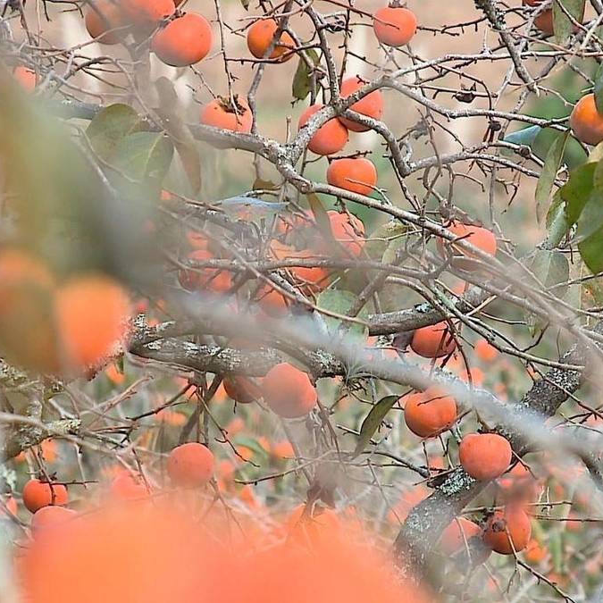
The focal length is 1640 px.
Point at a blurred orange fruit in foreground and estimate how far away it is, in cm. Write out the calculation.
Pixel: (91, 319)
Edge pixels: (85, 368), (96, 273)
Apparent span = sqrt((96 - 85)**2 + (368 - 273)**2) = 96 px
Physical span ~ 5.3 cm
Distance = focal length * physical span / apparent span = 1640 * 5.3 / 96 = 90.5 cm
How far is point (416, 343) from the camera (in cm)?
252.6
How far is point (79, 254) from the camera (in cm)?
89.4
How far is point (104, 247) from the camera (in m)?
0.892
